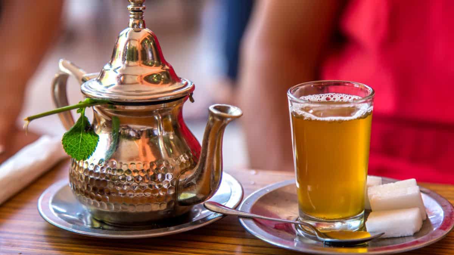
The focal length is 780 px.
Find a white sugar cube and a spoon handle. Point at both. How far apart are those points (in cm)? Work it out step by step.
White sugar cube: at (395, 198), depth ≈ 49.3 cm
Spoon handle: at (252, 215), depth ≈ 49.1 cm
Offset across the image ≈ 9.1 cm
Depth offset = 49.3 - 49.1 = 0.2 cm
Straight-line distance = √(offset across the image² + depth offset²) = √(9.1² + 0.2²) = 9.1 cm
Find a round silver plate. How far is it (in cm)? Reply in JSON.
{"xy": [84, 225], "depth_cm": 50.1}
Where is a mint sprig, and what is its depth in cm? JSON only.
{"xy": [80, 130], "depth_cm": 49.9}
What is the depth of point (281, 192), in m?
0.549
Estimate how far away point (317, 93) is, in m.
0.508
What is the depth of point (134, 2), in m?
0.493
